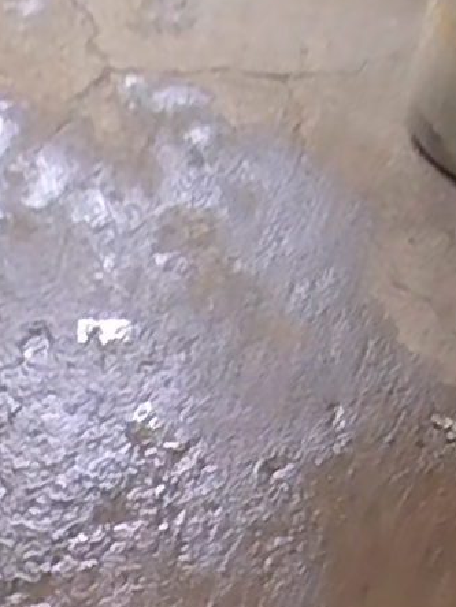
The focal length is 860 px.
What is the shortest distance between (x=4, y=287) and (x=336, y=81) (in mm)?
535

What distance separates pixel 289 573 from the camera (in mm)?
791

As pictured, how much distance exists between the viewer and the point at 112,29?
49.77 inches

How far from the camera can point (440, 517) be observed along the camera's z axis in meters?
0.825

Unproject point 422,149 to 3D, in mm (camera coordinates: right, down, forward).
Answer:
(245, -187, 1141)

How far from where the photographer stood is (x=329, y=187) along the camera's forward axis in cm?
112.2

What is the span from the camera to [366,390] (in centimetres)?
92.8

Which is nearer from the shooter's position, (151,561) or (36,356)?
(151,561)

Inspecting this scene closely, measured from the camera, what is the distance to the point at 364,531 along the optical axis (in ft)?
2.686

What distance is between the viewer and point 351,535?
0.816 meters

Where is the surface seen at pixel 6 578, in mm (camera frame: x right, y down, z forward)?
(-208, 256, 777)

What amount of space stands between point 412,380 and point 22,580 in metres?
0.459

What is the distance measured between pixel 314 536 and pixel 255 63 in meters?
0.685

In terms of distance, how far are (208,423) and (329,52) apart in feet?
1.979

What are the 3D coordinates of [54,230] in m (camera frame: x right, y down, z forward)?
(-0.202, -0.080, 1.043)

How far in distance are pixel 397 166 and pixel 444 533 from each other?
0.508 m

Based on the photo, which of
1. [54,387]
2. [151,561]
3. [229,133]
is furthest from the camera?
[229,133]

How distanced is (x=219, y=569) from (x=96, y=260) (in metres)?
0.401

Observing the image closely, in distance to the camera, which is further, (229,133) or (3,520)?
(229,133)

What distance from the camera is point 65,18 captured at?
1.277 metres

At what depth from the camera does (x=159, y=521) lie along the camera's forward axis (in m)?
0.823

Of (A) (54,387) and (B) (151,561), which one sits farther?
(A) (54,387)

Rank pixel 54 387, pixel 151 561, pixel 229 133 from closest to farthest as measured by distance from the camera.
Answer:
pixel 151 561 → pixel 54 387 → pixel 229 133
